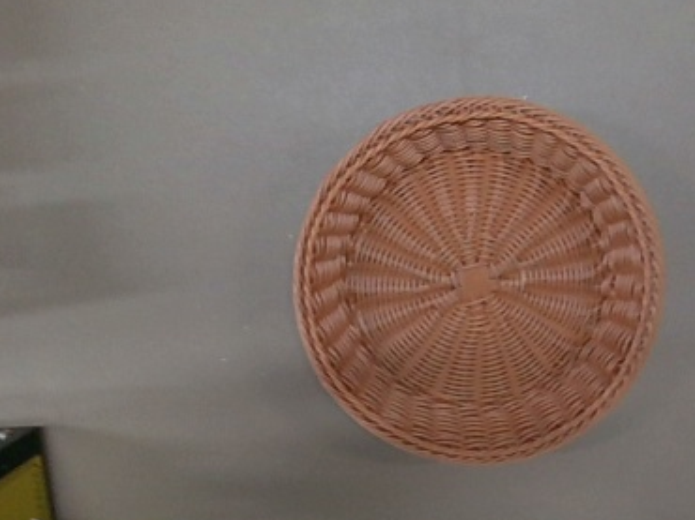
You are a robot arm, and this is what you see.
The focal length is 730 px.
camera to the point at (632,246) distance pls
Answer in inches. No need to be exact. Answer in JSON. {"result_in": 22}
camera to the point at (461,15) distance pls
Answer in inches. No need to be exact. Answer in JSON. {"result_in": 24}
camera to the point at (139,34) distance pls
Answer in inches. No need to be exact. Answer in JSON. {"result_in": 25}
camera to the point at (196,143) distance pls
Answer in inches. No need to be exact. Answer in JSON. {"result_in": 25}
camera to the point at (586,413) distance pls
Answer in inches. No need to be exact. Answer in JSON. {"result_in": 22}
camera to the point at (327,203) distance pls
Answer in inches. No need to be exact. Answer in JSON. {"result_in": 23}
